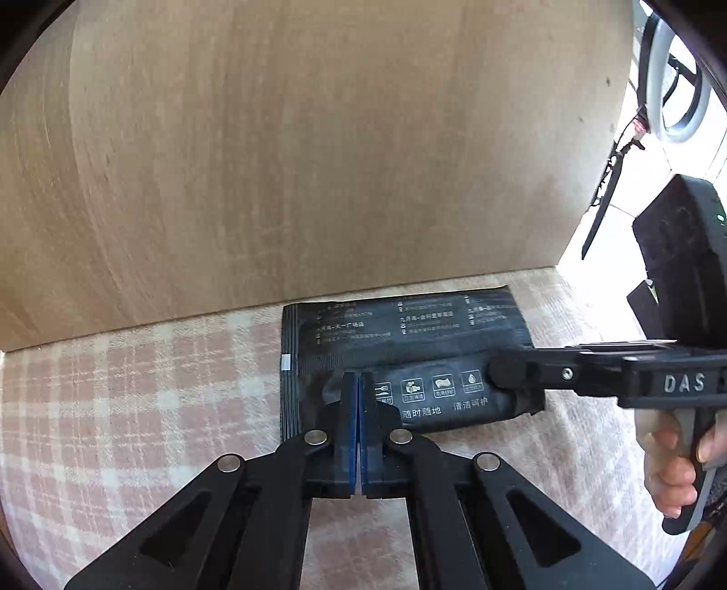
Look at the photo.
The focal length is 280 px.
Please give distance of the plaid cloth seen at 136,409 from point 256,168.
about 11.0 cm

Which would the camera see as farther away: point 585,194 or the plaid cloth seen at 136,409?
point 585,194

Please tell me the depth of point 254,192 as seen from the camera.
about 9.8 cm

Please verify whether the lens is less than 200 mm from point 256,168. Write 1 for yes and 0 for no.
1

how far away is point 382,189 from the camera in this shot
about 11.8 cm

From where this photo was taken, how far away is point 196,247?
about 10.3 cm

